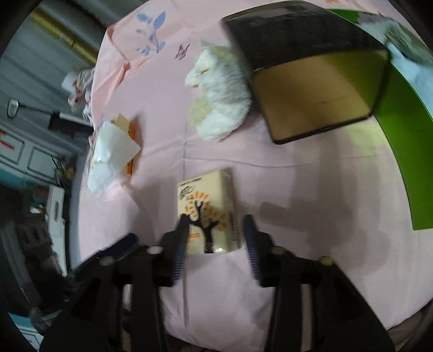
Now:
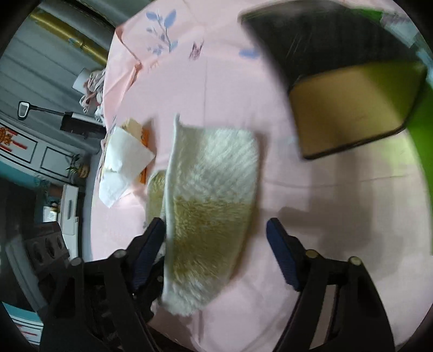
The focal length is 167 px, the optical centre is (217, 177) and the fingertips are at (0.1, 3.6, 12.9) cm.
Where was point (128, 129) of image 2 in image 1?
[117, 123]
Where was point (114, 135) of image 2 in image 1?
[103, 129]
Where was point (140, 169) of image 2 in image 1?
[127, 160]
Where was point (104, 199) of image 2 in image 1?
[93, 189]
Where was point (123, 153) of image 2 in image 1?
[111, 145]
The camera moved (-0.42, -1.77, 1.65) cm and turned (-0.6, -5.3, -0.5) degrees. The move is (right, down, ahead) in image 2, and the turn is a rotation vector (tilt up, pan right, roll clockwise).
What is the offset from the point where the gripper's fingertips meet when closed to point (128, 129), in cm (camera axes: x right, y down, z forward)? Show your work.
In image 1: (117, 123)
Lens distortion: too large to triangulate
Depth by eye: about 24.5 cm
Right of the camera: about -14.9 cm
Down from the camera: about -8.1 cm
Offset = (right, down, depth) - fingertips = (-14.9, -8.1, 24.5) - (0.1, 3.6, 12.9) = (-15.0, -11.7, 11.6) cm
Is that point where the fingertips would close? no
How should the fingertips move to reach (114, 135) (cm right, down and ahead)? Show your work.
In image 1: (103, 129)
Lens distortion: too large to triangulate
Depth by eye: about 22.9 cm
Right of the camera: about -16.8 cm
Down from the camera: about -6.8 cm
Offset = (right, down, depth) - fingertips = (-16.8, -6.8, 22.9) - (0.1, 3.6, 12.9) = (-16.9, -10.4, 10.0) cm
Is that point where the fingertips would close? no
